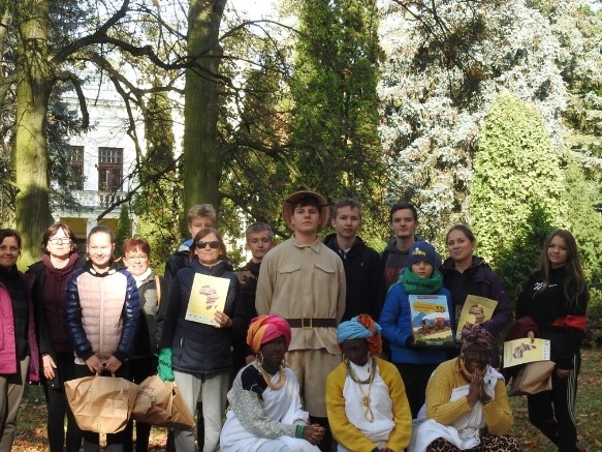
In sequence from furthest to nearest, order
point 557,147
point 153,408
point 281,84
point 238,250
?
point 557,147 > point 238,250 > point 281,84 > point 153,408

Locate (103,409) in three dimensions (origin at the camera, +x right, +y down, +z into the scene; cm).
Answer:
(-150, 139, 816)

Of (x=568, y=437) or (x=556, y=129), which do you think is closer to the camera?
(x=568, y=437)

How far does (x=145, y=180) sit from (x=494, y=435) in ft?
36.0

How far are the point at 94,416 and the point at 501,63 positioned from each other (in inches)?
1460

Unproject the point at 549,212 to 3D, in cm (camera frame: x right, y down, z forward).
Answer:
(790, -43, 3378)

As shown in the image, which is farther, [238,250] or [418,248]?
[238,250]

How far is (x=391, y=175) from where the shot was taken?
720 inches

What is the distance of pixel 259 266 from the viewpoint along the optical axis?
30.3 ft

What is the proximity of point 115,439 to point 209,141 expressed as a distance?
7024 millimetres

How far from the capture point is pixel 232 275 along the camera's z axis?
337 inches

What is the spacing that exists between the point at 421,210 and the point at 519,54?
7.70 metres

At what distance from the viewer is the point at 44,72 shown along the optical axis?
15.4 m

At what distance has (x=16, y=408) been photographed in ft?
27.8

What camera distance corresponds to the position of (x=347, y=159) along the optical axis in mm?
17200

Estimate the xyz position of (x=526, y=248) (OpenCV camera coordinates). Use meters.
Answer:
(5.94, 0.60, 28.08)

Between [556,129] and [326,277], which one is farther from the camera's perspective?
[556,129]

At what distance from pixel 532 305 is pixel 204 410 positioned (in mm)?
2802

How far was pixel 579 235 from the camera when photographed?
104 ft

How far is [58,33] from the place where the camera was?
1678 cm

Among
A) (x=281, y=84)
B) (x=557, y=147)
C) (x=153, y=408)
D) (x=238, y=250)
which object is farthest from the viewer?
(x=557, y=147)

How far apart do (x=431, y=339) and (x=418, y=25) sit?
8.27 meters

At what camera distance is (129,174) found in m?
18.6
